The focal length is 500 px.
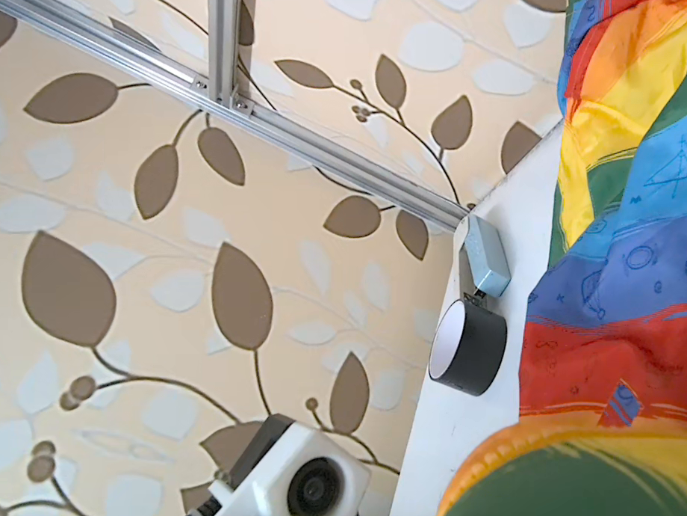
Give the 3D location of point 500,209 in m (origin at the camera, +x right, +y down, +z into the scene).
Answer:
(0.216, -0.062, 0.657)

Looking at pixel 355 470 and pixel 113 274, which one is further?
pixel 113 274

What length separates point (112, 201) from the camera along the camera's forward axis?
2.504ft

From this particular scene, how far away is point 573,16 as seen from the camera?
414 mm

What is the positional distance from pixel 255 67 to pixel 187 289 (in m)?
0.31

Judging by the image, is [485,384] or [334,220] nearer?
[485,384]

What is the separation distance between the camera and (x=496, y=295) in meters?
0.54

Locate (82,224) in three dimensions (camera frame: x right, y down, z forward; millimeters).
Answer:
(-337, -39, 744)

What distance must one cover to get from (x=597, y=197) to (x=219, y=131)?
62.6cm

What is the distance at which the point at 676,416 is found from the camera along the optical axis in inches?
8.08

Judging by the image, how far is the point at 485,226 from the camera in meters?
0.61

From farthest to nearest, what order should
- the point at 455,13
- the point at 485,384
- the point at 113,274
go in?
the point at 113,274 → the point at 455,13 → the point at 485,384

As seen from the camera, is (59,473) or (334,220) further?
(334,220)

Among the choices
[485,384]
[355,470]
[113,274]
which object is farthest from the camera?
[113,274]

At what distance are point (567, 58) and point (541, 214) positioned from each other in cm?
18.2

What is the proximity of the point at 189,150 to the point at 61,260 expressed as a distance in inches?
8.77

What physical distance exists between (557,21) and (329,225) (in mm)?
440

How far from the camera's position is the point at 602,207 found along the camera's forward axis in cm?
34.7

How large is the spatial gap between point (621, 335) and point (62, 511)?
647 mm

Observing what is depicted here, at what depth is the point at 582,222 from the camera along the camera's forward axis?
1.190ft

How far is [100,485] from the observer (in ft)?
2.12

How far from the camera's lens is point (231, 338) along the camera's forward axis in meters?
0.73

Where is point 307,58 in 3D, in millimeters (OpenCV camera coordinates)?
(-40, -247, 702)
